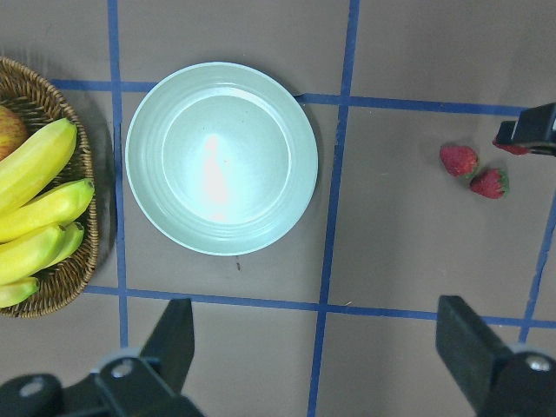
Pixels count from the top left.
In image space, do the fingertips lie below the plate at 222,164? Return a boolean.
True

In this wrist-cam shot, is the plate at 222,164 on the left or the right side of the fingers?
left

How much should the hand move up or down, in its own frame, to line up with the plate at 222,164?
Up by 1.0 inches

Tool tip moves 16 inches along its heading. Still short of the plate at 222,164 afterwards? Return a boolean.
False

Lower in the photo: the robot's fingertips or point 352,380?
Point 352,380

